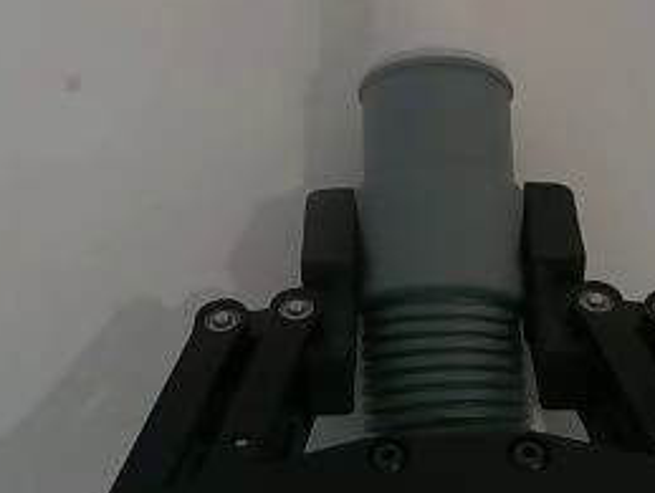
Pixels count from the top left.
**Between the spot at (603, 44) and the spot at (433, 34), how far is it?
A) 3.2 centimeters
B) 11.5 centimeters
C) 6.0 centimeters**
A

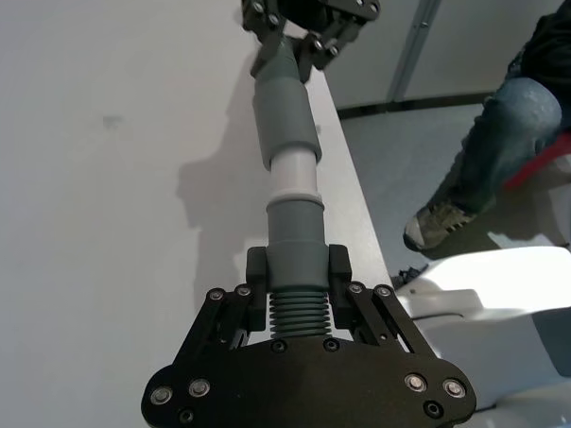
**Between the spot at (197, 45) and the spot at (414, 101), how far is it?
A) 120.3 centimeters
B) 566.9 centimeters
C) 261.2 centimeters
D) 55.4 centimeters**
A

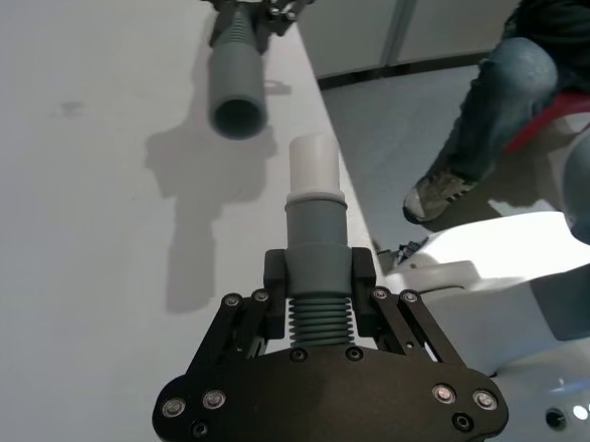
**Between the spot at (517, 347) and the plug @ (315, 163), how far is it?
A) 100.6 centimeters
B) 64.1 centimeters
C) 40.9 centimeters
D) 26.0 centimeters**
B

